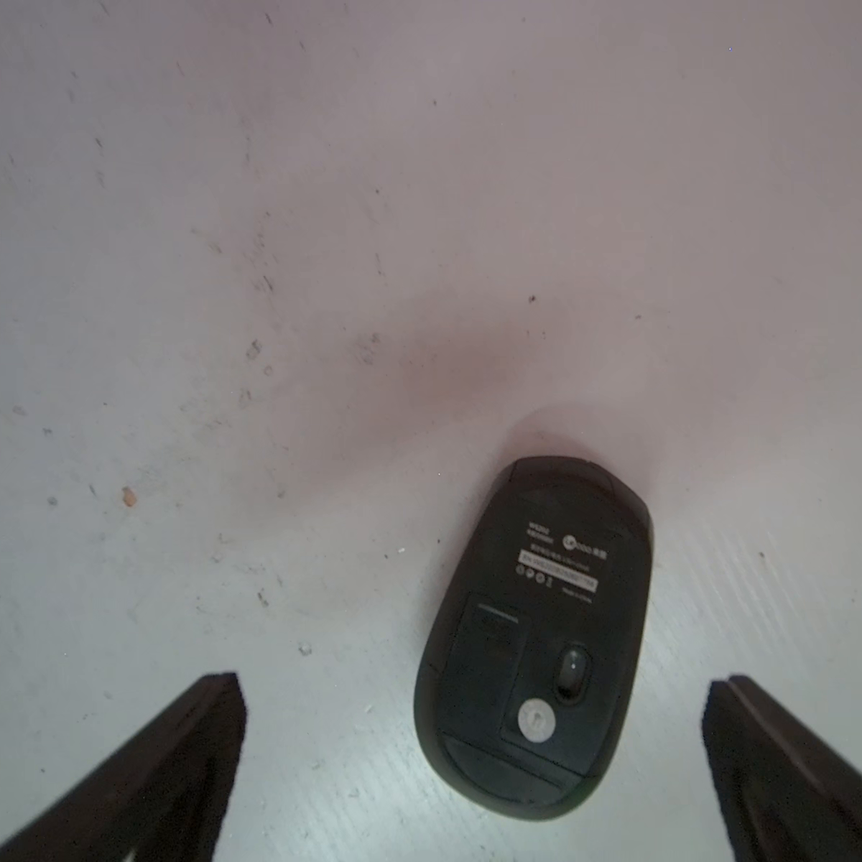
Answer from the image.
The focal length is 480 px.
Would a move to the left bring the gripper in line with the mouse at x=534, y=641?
no
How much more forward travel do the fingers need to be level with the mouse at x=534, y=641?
roughly 36 mm
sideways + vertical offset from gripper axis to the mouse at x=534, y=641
right: 14 mm; down: 24 mm
